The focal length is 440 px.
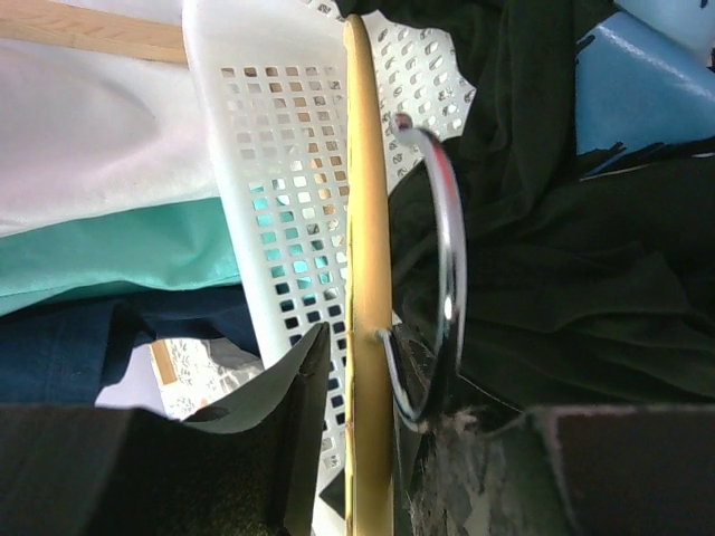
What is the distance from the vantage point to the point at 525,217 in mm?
162

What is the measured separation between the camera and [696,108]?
0.384 ft

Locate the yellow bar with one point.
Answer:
(368, 223)

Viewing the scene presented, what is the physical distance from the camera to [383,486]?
0.355 feet

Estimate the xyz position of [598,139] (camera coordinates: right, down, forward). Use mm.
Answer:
(77, -44, 141)

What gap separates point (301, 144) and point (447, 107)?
94mm

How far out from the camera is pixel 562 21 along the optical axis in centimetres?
13.4

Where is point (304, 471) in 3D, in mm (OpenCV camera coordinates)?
(-12, 40, 88)

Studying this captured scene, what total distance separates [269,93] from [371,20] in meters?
0.08

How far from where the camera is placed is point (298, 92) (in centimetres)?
28.3

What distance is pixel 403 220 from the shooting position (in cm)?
21.5

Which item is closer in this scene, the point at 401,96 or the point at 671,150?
the point at 671,150

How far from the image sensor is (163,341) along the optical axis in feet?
2.56

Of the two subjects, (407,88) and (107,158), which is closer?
(107,158)

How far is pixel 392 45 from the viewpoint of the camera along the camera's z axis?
10.60 inches

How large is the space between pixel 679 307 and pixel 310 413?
0.336 feet

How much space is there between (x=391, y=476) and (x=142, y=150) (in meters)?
0.23

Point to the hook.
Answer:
(449, 247)

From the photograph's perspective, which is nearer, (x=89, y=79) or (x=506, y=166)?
(x=506, y=166)
